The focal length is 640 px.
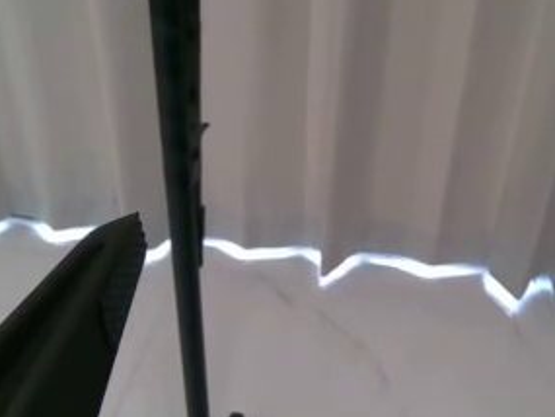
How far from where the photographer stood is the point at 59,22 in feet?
4.112

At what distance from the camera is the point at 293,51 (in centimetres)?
123.1

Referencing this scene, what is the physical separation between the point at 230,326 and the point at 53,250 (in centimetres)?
46.2

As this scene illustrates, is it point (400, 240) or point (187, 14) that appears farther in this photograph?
point (400, 240)

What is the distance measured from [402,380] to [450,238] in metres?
0.398

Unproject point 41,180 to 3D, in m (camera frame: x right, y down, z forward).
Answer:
(-0.517, -0.059, 1.455)

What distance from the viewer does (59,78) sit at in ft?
4.328

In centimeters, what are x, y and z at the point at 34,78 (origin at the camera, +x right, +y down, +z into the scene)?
(-48.1, -25.6, 132.5)

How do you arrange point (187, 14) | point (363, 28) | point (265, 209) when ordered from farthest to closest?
point (265, 209), point (363, 28), point (187, 14)

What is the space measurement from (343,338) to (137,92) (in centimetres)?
63.4

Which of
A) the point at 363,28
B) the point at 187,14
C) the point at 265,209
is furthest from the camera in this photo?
the point at 265,209

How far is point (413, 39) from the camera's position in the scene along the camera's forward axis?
1.187m

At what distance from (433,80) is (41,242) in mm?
928

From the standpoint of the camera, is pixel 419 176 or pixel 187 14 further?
pixel 419 176

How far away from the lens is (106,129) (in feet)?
4.312

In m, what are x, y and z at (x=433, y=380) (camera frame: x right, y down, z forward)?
(0.290, 0.319, 1.122)

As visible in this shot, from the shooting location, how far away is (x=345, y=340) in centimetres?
121.3

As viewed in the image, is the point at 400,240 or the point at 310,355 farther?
the point at 400,240

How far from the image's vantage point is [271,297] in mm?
1327

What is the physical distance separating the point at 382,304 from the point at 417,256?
18.0cm

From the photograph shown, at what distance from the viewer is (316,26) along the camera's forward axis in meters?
1.190

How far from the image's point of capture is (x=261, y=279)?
1.374 metres

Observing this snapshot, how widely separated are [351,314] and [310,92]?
45.6 centimetres
